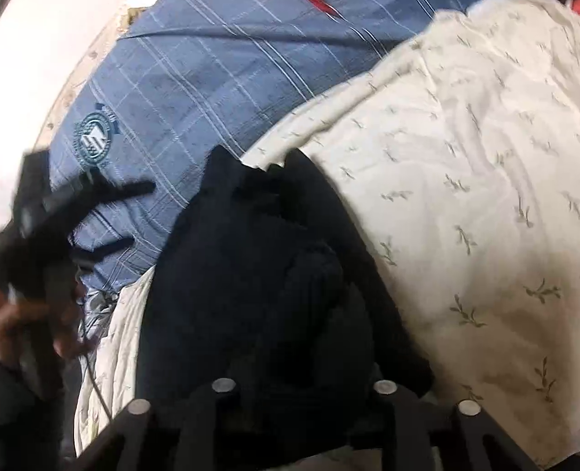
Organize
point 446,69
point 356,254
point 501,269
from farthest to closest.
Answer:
point 446,69 > point 356,254 > point 501,269

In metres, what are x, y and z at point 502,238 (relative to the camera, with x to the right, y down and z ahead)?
(0.131, -0.001, 0.137)

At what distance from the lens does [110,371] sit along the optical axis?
39.6 centimetres

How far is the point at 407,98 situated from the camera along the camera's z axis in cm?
28.3

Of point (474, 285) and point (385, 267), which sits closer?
point (474, 285)

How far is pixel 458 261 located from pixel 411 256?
32 millimetres

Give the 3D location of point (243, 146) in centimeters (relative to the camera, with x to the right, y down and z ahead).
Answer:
(-8.3, -15.8, 47.6)

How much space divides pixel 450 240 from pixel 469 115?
0.124m

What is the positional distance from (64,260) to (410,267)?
282 mm

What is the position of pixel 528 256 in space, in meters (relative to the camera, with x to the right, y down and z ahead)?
(0.140, 0.008, 0.120)

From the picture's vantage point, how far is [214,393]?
77 mm

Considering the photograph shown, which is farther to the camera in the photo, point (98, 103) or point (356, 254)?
point (98, 103)

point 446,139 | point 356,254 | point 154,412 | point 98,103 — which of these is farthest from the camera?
point 98,103

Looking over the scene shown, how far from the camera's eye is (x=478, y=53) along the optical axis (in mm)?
215

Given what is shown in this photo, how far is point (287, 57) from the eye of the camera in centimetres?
40.4

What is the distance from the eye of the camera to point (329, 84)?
0.417 metres

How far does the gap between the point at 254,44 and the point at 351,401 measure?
51.0 centimetres

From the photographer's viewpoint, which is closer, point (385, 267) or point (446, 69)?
point (385, 267)

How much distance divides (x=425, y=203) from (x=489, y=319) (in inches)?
3.86

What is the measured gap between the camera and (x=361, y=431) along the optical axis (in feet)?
0.219

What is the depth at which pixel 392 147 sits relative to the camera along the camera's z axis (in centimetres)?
24.7

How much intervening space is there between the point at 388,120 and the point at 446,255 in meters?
0.192

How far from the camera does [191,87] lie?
1.458ft
